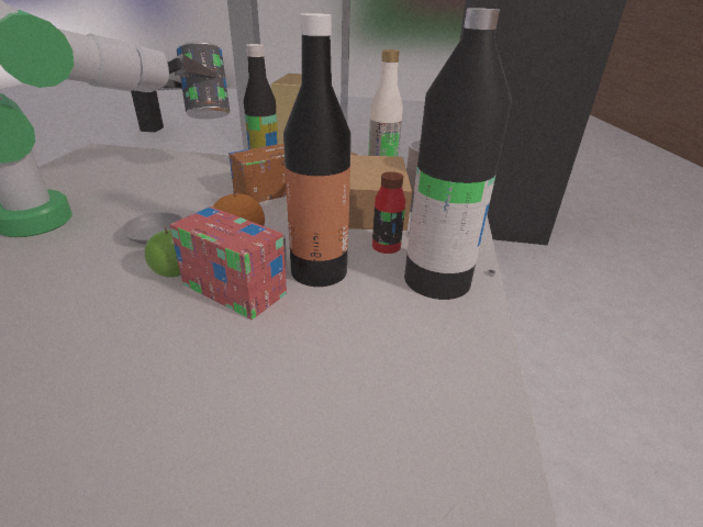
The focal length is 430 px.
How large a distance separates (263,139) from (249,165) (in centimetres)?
13.0

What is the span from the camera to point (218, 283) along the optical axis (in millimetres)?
499

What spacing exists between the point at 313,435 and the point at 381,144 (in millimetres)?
583

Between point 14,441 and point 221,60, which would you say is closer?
point 14,441

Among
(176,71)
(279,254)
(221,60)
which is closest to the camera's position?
(279,254)

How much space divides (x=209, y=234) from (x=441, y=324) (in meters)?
0.283

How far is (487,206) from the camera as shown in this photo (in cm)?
48.8

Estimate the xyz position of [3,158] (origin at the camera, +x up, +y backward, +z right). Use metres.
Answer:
(0.141, -0.580, -0.468)

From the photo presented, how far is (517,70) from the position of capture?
5.929 ft

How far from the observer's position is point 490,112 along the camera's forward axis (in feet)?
1.364

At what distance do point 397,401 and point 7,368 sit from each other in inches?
15.09

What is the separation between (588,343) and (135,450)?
1649 millimetres

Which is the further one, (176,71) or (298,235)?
(176,71)

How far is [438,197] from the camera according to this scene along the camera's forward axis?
0.469 meters

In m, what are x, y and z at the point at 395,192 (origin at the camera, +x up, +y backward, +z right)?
(0.095, -0.581, 0.060)

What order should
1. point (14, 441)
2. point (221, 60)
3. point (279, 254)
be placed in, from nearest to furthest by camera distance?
point (14, 441) < point (279, 254) < point (221, 60)

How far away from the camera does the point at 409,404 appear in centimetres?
40.2

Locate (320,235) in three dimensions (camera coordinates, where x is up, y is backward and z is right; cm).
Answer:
(3.3, -51.1, -3.7)

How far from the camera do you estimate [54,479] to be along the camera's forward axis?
0.333 metres

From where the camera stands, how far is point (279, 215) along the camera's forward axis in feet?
2.351

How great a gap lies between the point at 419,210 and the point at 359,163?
27.6 cm

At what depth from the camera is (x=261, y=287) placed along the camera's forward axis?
490 millimetres

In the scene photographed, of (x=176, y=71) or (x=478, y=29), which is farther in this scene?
(x=176, y=71)
